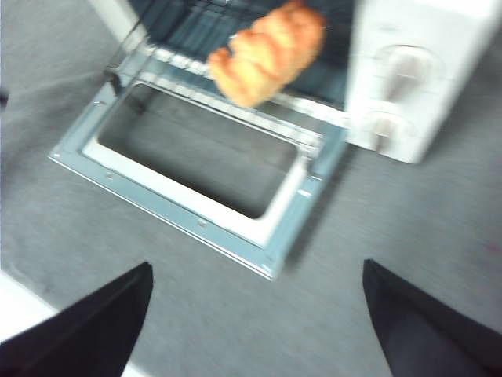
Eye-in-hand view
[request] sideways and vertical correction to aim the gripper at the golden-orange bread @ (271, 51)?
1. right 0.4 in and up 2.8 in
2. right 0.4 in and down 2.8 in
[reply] 1. right 0.4 in and up 2.8 in
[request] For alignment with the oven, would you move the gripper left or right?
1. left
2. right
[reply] 1. left
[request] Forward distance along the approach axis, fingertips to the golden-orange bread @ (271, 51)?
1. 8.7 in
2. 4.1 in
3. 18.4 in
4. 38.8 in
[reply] 1. 8.7 in
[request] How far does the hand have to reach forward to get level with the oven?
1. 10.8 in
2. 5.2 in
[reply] 1. 10.8 in
